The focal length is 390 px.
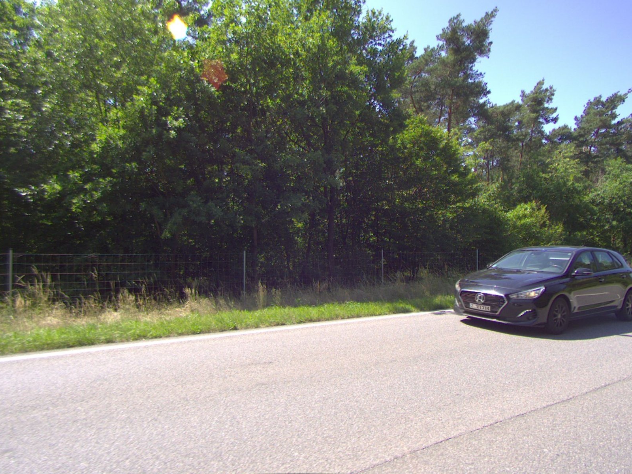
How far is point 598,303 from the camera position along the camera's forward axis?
24.4ft

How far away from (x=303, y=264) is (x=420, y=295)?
40.6 ft

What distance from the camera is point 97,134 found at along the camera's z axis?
9.83m

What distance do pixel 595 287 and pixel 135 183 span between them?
44.9 ft

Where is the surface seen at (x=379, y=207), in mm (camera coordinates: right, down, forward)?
(3632, -1606, 22387)

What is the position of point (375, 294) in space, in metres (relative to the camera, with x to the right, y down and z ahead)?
(1.68, 1.54, 11.02)

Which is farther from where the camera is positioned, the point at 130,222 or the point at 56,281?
the point at 130,222

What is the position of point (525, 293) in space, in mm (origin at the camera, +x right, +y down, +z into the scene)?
(4057, 1055, 7658)

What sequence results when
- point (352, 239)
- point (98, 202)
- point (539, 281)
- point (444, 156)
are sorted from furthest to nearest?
point (352, 239) → point (444, 156) → point (98, 202) → point (539, 281)

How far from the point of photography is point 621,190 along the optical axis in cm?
3742

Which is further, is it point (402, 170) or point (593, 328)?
point (402, 170)

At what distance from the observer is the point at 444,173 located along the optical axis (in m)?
21.1

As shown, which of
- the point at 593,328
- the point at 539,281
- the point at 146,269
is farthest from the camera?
the point at 146,269

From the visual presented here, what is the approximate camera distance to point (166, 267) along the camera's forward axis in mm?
13690

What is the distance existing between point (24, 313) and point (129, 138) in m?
5.69

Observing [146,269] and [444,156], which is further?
[444,156]

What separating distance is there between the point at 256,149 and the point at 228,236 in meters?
4.22

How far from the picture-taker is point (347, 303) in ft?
28.9

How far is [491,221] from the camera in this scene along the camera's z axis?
2134 cm

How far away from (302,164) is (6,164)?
31.0 ft

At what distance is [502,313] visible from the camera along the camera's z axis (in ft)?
26.5

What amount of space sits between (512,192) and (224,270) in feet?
100

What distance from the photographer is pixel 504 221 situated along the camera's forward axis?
2116 cm
